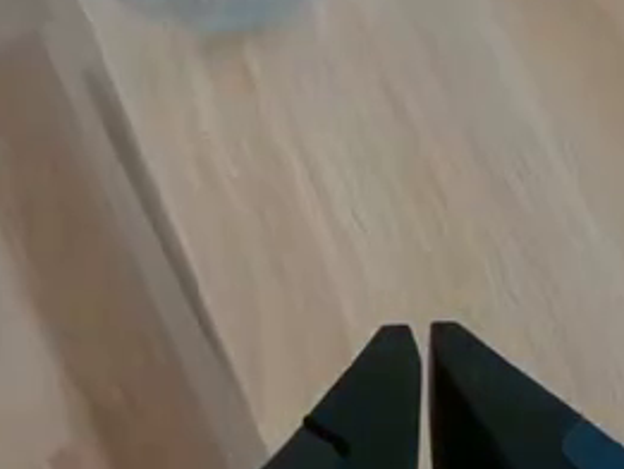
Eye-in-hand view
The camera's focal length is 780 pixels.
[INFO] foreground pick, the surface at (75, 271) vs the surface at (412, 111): The surface at (412, 111)
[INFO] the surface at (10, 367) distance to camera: 0.234 metres
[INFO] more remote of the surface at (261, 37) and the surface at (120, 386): The surface at (120, 386)
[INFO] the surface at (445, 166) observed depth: 0.168 metres
